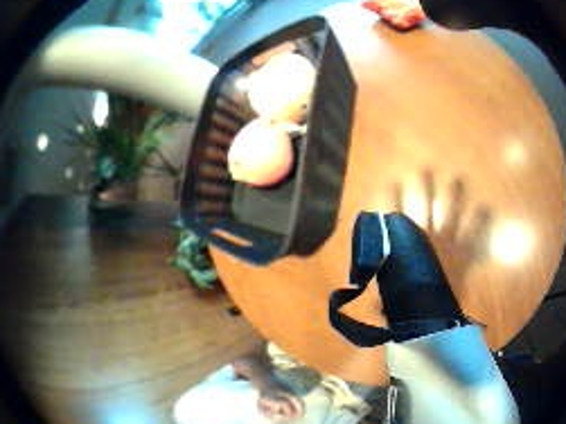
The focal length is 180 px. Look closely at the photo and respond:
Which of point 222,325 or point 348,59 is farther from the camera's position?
point 222,325

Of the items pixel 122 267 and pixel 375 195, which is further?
pixel 122 267

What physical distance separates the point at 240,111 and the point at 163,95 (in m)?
1.287

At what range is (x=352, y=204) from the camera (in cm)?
25.6

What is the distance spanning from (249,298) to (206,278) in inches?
29.16

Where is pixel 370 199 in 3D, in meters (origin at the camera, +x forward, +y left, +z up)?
(0.242, -0.128, 0.018)

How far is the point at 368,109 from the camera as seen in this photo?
0.238 metres

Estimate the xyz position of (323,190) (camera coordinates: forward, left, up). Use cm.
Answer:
(20.4, -4.8, 2.5)

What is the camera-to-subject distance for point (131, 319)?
59.6 cm

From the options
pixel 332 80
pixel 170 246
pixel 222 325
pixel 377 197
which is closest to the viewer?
pixel 332 80

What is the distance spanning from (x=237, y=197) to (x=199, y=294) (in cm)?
92.4

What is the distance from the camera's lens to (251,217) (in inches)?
14.42

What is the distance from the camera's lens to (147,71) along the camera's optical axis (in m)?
0.791

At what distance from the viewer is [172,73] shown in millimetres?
940

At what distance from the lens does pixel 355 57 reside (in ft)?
0.786

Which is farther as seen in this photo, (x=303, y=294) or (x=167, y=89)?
(x=167, y=89)

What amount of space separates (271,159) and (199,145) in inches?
7.31

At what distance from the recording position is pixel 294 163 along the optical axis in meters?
0.309

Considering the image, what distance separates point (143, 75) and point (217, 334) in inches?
69.53

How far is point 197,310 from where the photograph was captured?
84.9cm

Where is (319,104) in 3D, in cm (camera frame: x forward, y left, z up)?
(15.5, -3.7, 10.6)

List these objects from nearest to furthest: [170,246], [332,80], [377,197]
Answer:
[332,80] → [377,197] → [170,246]

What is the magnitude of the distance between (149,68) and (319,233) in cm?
156.8
